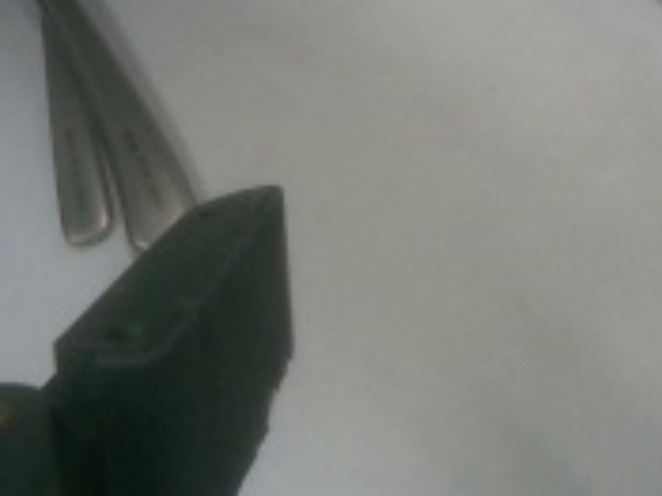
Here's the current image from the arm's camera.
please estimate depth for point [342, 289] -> 0.201 m.
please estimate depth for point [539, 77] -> 0.222 m.
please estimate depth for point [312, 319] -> 0.199 m.
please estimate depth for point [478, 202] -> 0.205 m.
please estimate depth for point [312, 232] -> 0.213 m.
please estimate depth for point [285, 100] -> 0.239 m.
